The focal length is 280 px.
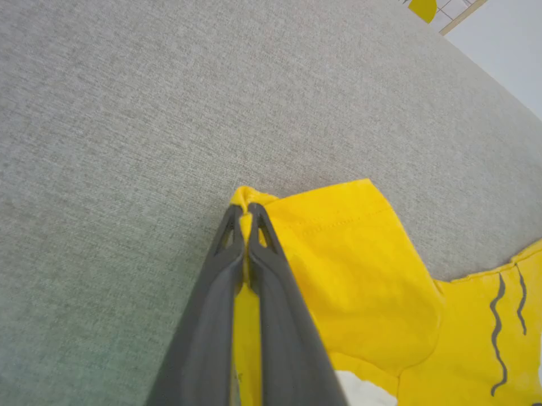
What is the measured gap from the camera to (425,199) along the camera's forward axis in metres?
0.194

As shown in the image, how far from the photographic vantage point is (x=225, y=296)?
0.226 ft

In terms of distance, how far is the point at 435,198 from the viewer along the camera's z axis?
7.86 inches

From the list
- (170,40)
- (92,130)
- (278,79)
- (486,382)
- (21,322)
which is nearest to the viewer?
(21,322)

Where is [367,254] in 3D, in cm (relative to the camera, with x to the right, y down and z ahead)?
(4.7, 2.5, 14.2)

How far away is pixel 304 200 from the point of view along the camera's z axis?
0.450ft

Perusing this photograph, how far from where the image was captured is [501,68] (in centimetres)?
99.2

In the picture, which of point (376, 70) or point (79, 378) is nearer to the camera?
point (79, 378)

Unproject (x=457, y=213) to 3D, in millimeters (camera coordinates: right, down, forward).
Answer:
(130, 7, 206)

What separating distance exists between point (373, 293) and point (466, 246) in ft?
0.339

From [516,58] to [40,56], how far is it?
4.309 ft

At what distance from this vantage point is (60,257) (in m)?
0.097

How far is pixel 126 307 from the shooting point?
0.105 metres

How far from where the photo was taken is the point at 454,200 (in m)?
0.209

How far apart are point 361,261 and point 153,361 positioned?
10.3 cm

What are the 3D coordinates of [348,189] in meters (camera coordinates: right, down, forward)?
(0.040, -0.007, 0.148)

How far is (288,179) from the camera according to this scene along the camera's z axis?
0.488 ft

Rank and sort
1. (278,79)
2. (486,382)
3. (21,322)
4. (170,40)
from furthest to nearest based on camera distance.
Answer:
(486,382) > (278,79) > (170,40) > (21,322)

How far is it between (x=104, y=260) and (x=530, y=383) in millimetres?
287

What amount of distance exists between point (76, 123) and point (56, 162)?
0.064 feet

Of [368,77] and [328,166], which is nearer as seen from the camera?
[328,166]

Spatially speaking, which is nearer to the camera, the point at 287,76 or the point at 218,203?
the point at 218,203

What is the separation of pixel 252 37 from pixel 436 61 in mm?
200
